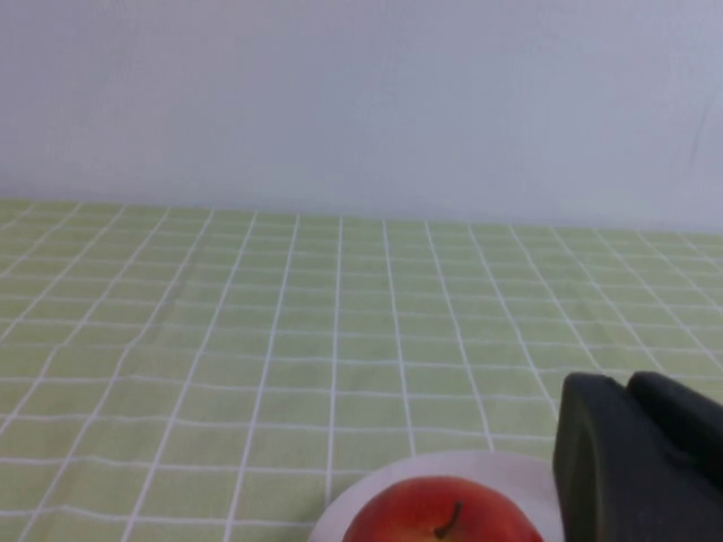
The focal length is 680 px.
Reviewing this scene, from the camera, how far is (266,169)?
2.478ft

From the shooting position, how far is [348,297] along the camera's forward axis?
23.10 inches

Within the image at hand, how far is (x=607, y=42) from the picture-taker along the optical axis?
70.5 centimetres

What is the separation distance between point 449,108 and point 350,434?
0.433m

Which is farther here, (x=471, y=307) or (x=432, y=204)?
(x=432, y=204)

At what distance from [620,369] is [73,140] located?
58.9 centimetres

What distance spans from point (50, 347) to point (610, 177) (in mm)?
602

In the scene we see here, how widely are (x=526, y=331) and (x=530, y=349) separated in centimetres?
3.0

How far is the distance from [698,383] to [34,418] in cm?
44.1

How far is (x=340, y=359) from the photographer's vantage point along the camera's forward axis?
49.2 centimetres

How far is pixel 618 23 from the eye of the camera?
0.696 metres

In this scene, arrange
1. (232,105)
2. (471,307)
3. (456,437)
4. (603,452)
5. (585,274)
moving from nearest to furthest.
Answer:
(603,452) → (456,437) → (471,307) → (585,274) → (232,105)

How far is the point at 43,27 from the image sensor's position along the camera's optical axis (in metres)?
0.679

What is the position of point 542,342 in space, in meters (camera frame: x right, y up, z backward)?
(0.144, -0.048, -0.529)

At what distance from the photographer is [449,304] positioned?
23.02 inches

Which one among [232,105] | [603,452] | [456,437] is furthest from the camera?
[232,105]

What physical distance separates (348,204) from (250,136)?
13.3 cm

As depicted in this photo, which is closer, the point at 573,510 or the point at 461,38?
the point at 573,510

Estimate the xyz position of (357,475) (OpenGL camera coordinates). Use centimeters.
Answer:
(0.0, -10.9, -37.9)

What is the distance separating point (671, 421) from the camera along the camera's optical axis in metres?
0.093

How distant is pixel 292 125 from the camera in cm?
73.2

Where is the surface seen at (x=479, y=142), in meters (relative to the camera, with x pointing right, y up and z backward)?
(0.134, 0.151, -0.749)

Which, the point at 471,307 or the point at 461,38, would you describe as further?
the point at 461,38
